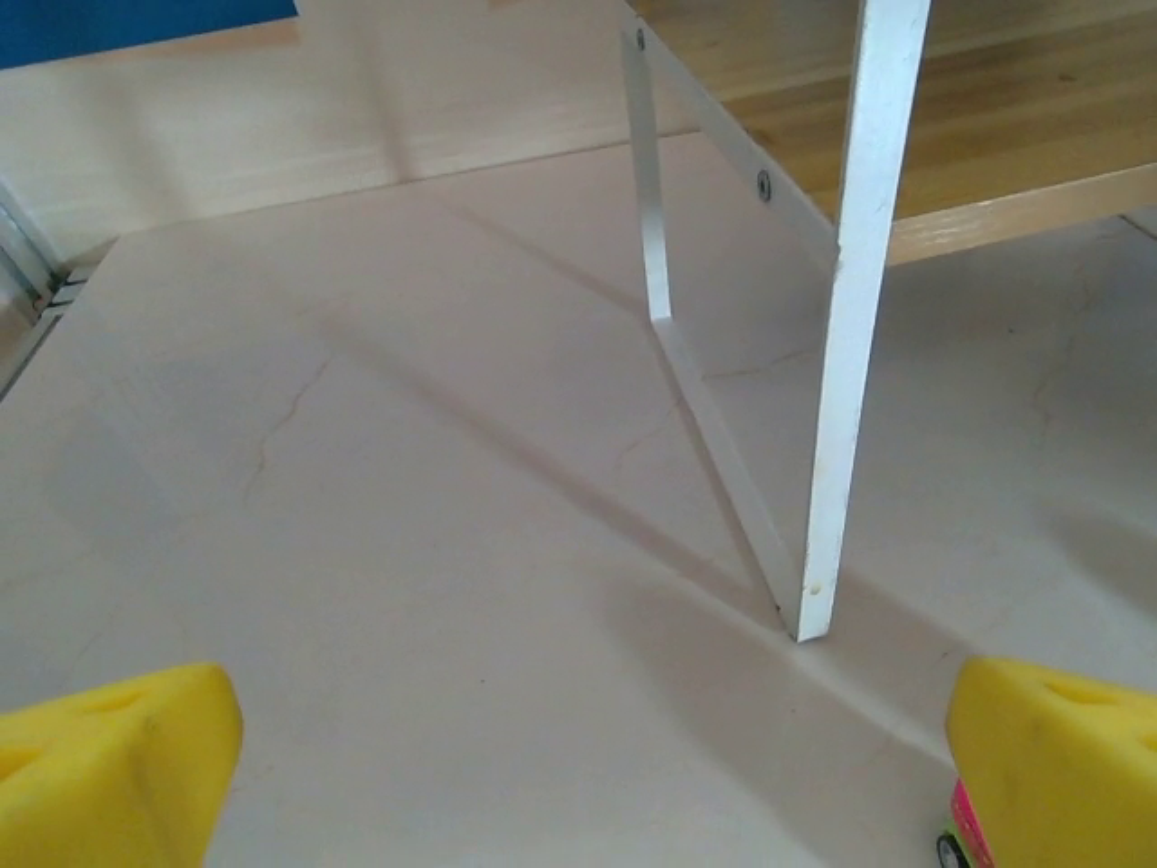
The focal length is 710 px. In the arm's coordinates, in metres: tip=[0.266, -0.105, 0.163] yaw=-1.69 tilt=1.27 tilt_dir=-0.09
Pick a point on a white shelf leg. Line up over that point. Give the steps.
White shelf leg: pixel (890, 46)
Where the gripper would land: below the image
Gap right in the image ~ 0.058 m
Gap up in the image ~ 0.090 m
Image right, in the arm's axes = (cos(yaw), sin(yaw)) = (cos(-1.69), sin(-1.69)) = (-0.119, -0.993)
Image up, in the arm's axes = (-sin(yaw), cos(yaw)) = (0.993, -0.119)
Move = gap right * image right + gap up * image up = 0.058 * (-0.119, -0.993) + 0.090 * (0.993, -0.119) = (0.082, -0.068) m
Target = tip + move = (0.266, -0.105) + (0.082, -0.068) = (0.348, -0.173) m
Length of the move = sqrt(0.082**2 + (-0.068)**2) = 0.107 m
Lined up to begin with (within 0.02 m)? 0.107 >= 0.02, so no
